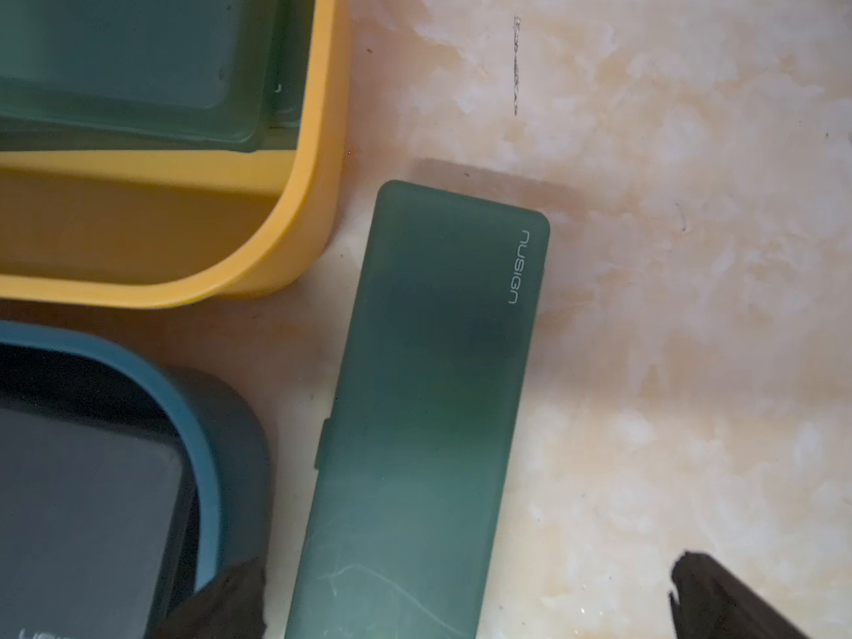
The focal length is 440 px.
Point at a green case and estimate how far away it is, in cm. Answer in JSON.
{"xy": [418, 425], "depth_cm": 16.9}
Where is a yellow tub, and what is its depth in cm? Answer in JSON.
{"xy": [123, 230], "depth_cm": 18.9}
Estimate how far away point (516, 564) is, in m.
0.19
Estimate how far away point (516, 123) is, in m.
0.20
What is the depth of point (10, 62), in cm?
14.2
